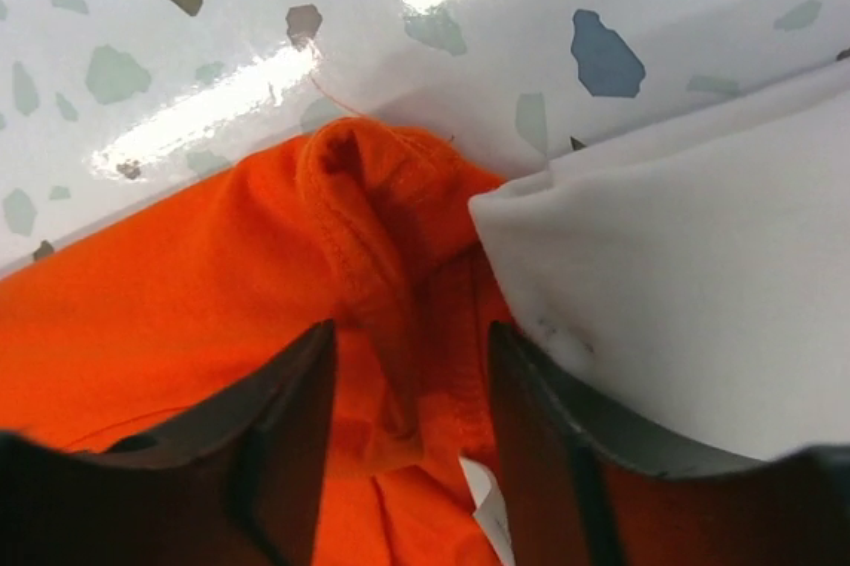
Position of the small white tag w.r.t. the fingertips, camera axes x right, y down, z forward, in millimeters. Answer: (21, 44, 20)
